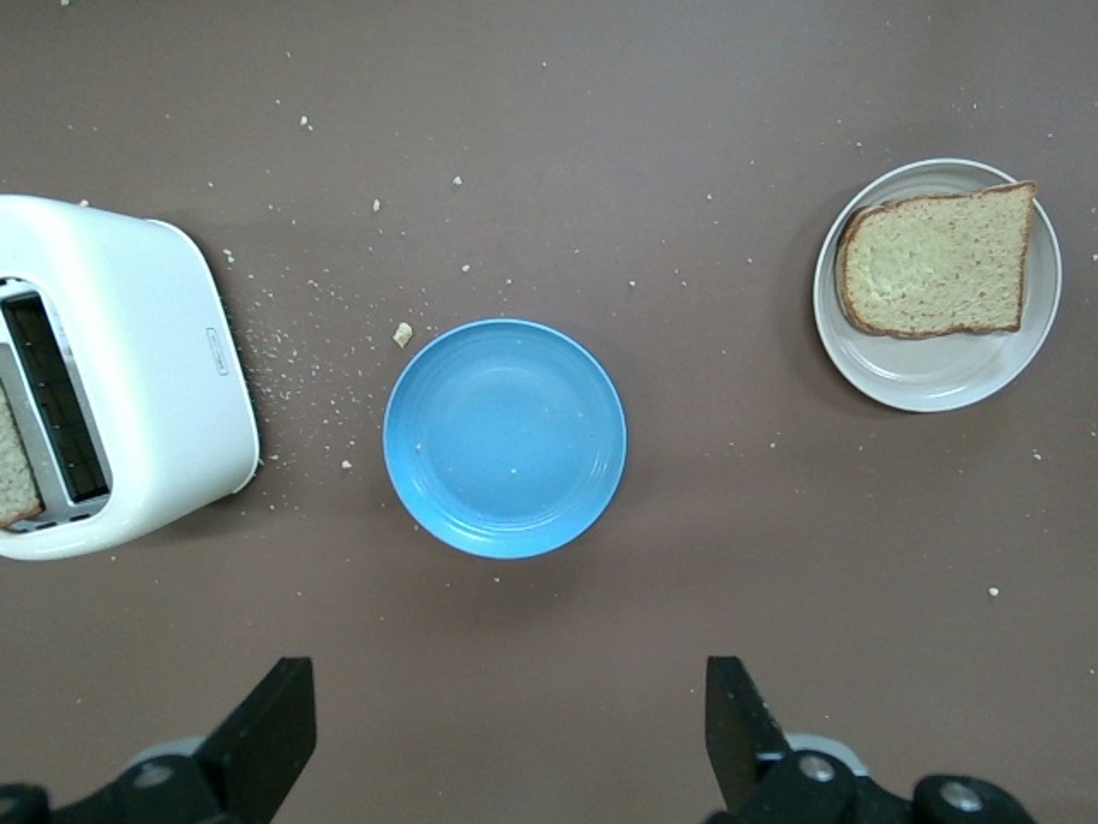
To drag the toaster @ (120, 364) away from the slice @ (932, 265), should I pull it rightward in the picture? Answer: no
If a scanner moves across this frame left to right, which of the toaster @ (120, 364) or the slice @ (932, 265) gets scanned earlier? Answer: the toaster
